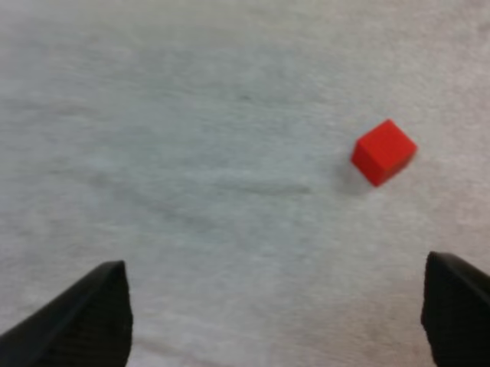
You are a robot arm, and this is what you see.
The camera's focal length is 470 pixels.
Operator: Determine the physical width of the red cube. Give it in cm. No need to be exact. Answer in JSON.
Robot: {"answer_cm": 5}
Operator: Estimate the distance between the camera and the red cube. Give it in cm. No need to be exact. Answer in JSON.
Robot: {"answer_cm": 42}
